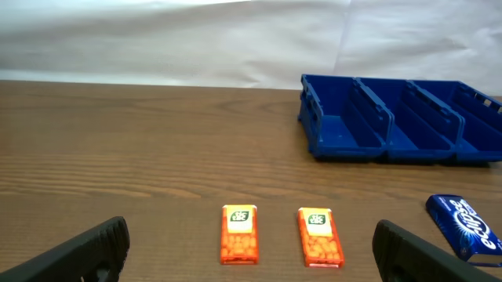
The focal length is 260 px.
how far is the blue pack at (474, 242) away from the gripper tips
(Unit: mm)
Answer: roughly 283 mm
How far is the orange box at (239, 226) displaced sideways from the gripper fingers in mm?
Answer: left by 15 mm
100 mm forward along the gripper axis — would that still leave it short of the orange box at (239, 226)? Write 1 for yes and 0 for no.
Answer: 1
